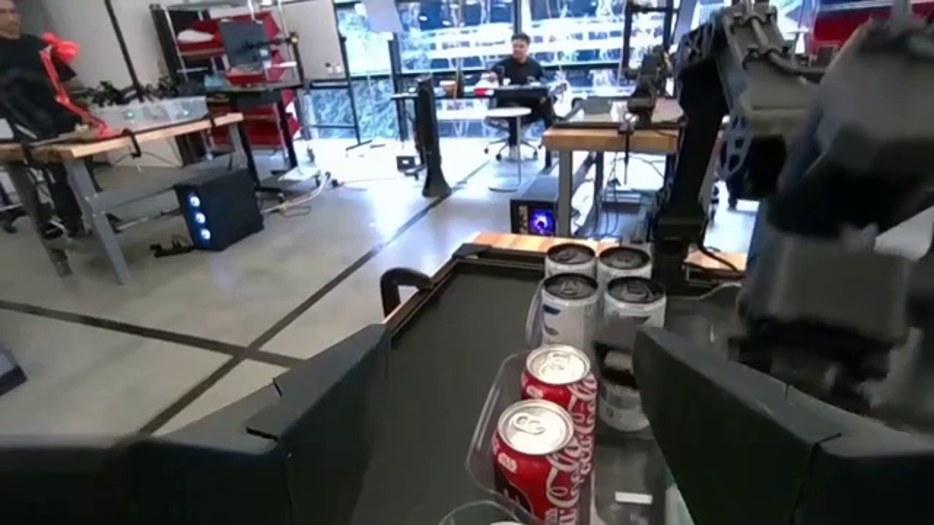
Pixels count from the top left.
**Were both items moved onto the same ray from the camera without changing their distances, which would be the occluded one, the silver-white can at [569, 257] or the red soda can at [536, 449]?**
The silver-white can

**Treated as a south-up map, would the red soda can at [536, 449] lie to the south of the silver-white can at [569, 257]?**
No

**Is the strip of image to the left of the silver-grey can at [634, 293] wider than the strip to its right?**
Yes

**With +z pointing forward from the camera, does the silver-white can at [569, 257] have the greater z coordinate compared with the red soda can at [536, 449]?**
Yes

